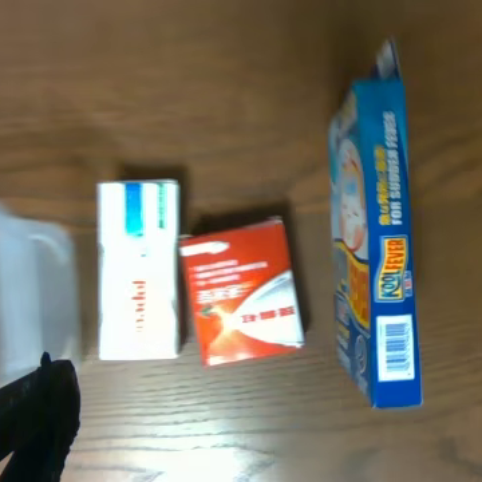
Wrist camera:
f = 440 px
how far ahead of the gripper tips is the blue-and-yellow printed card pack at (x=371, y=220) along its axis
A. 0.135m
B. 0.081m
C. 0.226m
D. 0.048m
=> A. 0.135m
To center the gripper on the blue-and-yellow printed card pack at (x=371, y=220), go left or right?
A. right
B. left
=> A. right
